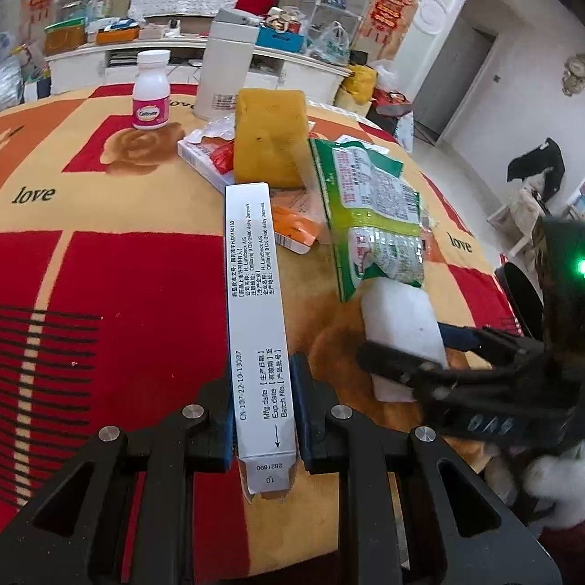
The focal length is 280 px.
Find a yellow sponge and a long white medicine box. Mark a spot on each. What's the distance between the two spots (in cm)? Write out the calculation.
Yellow sponge: pixel (270, 130), depth: about 19.7 cm
Long white medicine box: pixel (254, 291), depth: about 10.1 cm
Gap in the image plane: about 13.2 cm
Depth gap = 19.7 - 10.1 = 9.6 cm
Total distance = sqrt(gap in the image plane^2 + depth gap^2) = sqrt(13.2^2 + 9.6^2) = 16.3 cm
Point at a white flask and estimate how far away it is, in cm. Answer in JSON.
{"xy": [223, 67], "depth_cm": 26.4}
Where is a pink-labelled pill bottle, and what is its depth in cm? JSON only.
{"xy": [151, 90], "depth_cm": 24.7}
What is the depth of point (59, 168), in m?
0.215
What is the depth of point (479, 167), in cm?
213.9
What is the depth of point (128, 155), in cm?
24.8
